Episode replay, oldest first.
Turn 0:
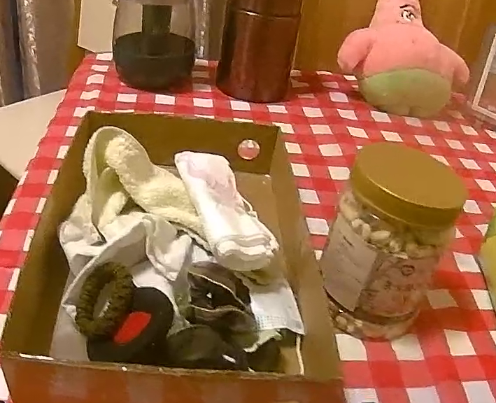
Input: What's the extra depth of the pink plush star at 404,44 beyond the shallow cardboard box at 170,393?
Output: 45.0 cm farther.
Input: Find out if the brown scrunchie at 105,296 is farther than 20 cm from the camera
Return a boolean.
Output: true
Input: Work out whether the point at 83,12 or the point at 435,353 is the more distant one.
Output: Looks like the point at 83,12.
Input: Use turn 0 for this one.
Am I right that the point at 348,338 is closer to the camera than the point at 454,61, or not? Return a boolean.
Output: true
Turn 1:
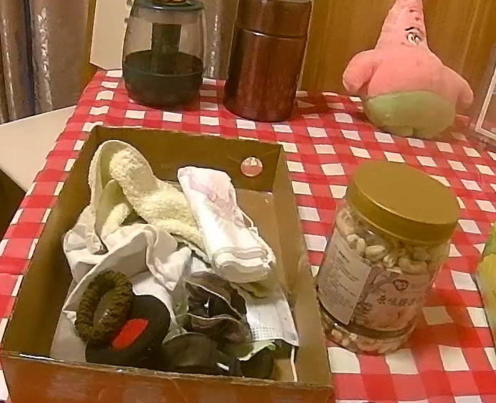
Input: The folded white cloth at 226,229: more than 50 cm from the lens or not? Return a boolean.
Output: false
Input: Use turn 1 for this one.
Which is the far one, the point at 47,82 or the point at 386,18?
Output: The point at 47,82, it's more distant.
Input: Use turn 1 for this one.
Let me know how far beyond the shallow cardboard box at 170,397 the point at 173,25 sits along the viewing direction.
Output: The gap is 42.8 cm.
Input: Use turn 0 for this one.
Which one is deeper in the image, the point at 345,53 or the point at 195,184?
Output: The point at 345,53 is the more distant one.
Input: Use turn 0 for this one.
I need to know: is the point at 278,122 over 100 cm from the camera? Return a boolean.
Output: false
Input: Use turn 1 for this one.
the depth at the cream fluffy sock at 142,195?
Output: Around 42.9 cm.
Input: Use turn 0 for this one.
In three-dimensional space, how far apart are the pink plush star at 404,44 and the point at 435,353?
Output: Roughly 50.2 cm.
